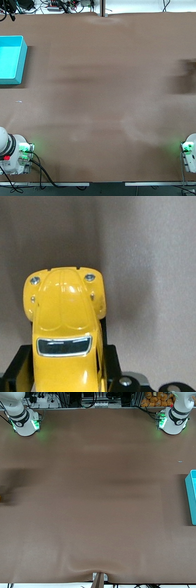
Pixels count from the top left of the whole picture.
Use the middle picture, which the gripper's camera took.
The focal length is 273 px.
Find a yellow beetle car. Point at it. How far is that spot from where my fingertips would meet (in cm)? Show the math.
Where the fingertips would meet: pixel (68, 357), depth: about 16.4 cm
Yellow beetle car: pixel (64, 350), depth: about 13.2 cm
Ahead = object depth - fingertip depth = 13.2 - 16.4 = -3.2 cm
Right of the fingertips: about 0.1 cm
Down from the fingertips: about -1.5 cm
Distance = sqrt(ahead^2 + right^2 + down^2) = sqrt((-3.2)^2 + 0.1^2 + (-1.5)^2) = 3.5 cm
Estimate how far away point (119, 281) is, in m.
0.16
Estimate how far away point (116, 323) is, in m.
0.16
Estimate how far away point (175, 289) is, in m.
0.16
